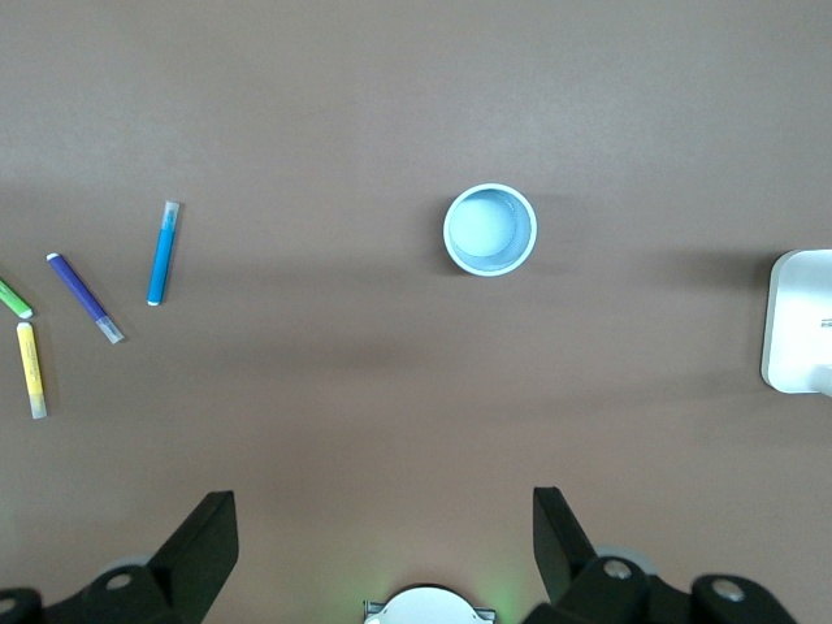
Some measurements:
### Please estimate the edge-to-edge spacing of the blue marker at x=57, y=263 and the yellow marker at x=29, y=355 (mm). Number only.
79

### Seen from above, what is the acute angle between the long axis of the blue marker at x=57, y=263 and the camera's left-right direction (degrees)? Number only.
58

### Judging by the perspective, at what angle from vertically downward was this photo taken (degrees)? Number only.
14

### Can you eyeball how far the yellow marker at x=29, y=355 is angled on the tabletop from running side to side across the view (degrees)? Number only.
89

